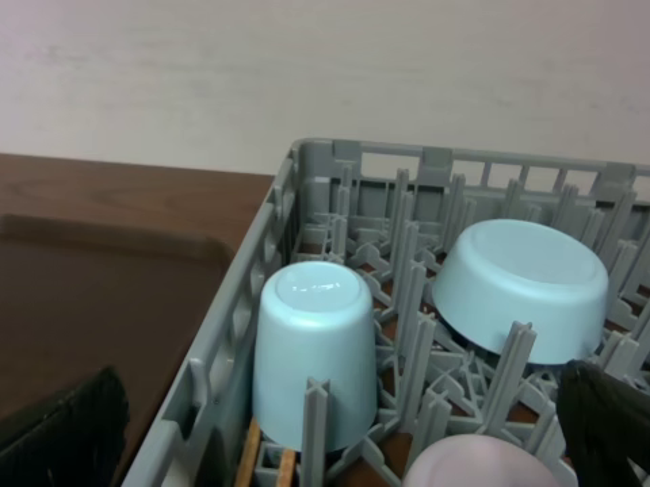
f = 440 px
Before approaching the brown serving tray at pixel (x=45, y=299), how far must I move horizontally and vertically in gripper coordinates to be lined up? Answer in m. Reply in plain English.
In the end effector's frame, pointing the fingers straight at the brown serving tray at pixel (x=45, y=299) calls for a shift of 0.241 m to the left and 0.125 m down.

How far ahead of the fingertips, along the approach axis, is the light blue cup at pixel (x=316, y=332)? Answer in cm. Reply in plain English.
Along where the gripper points, the separation between its tips and the light blue cup at pixel (x=316, y=332) is 9.9 cm.

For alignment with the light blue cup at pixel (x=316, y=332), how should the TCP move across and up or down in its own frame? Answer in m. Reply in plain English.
In the tool frame, pointing the fingers straight at the light blue cup at pixel (x=316, y=332) calls for a shift of 0.008 m to the left and 0.054 m down.

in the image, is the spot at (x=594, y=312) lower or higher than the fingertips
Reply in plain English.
The spot at (x=594, y=312) is higher in the image.

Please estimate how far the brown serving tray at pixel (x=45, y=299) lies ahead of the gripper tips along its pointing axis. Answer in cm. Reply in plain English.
In the gripper's forward direction, the gap from the tips to the brown serving tray at pixel (x=45, y=299) measures 23.8 cm.

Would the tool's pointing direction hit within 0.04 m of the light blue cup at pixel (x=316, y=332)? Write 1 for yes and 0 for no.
0

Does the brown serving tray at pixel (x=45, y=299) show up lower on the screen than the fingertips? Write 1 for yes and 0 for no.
0.

